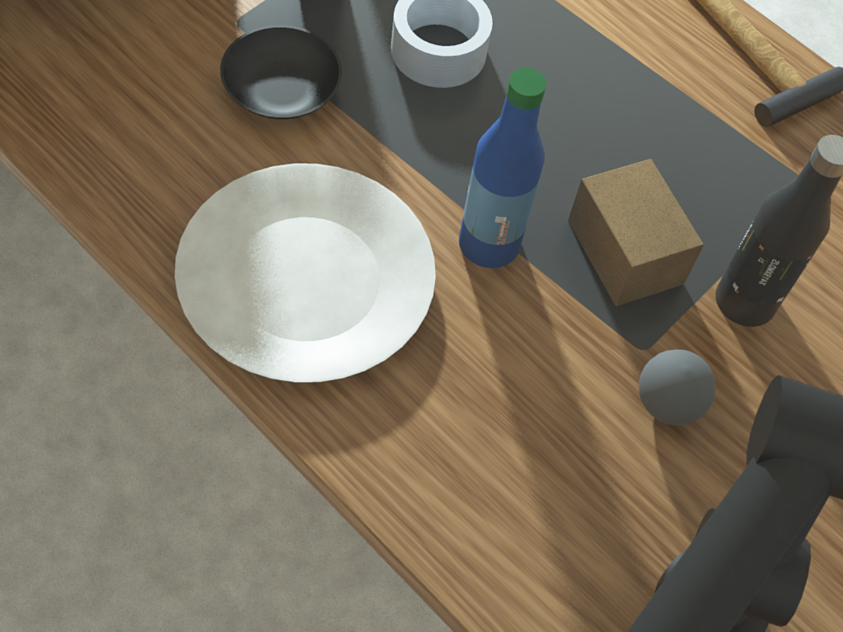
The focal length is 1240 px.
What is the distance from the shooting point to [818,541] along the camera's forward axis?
1.062 meters

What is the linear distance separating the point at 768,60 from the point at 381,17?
41.5 cm

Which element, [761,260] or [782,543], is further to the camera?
[761,260]

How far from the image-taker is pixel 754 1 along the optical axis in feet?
8.763

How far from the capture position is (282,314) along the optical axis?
1126 millimetres

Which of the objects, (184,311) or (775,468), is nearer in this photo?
(775,468)

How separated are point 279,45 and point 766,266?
544mm

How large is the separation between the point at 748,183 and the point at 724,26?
0.204m

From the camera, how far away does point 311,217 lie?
1183mm

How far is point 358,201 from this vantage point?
3.889 feet

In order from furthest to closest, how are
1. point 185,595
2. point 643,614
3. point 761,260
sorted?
point 185,595
point 761,260
point 643,614

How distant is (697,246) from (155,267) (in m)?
0.499

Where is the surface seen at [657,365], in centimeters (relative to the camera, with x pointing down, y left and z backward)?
(4.3, -20.5, -107.2)

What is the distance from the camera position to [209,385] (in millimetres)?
2091

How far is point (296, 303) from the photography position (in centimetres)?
113.3

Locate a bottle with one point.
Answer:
(782, 239)

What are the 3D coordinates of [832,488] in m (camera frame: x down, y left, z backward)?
(0.116, -0.276, -0.830)

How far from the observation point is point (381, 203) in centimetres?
118.2
